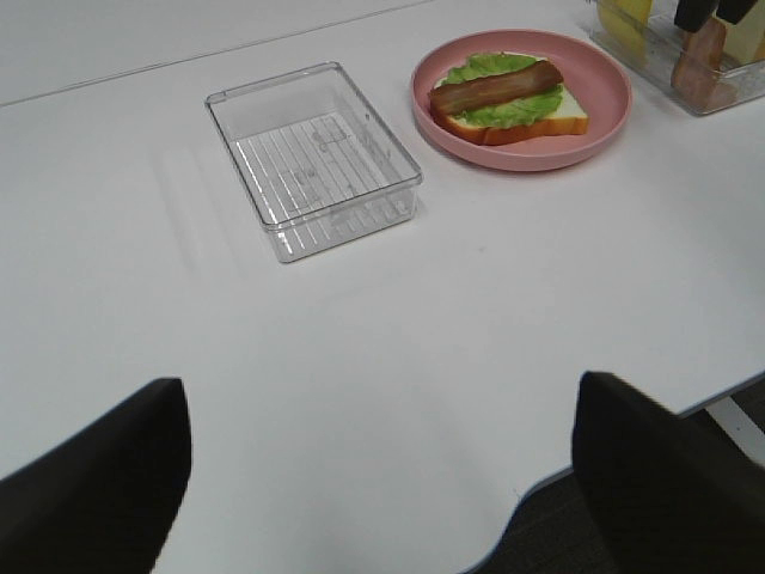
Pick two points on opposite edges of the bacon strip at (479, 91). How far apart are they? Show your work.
Real size ≈ 12.8 cm
Edge pixels: (432, 103), (559, 72)
Size in the image = √((559 − 432)² + (103 − 72)²) = 131 px
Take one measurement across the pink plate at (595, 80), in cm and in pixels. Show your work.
Real size ≈ 20.3 cm
Edge pixels: (412, 100), (630, 100)
Size in the image = 630 − 412 = 218 px
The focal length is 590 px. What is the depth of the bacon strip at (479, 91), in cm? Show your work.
Depth = focal length × real size ÷ size in the image = 590 × 12.8 ÷ 131 = 57.6 cm
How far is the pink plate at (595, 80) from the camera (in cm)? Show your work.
Depth = focal length × real size ÷ size in the image = 590 × 20.3 ÷ 218 = 54.9 cm
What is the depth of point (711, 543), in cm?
7.6
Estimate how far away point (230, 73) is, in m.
0.658
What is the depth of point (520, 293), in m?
0.448
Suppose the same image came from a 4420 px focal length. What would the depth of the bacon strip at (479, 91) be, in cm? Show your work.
Depth = focal length × real size ÷ size in the image = 4420 × 12.8 ÷ 131 = 431.9 cm
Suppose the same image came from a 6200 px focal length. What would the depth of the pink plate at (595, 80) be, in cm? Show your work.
Depth = focal length × real size ÷ size in the image = 6200 × 20.3 ÷ 218 = 577.3 cm
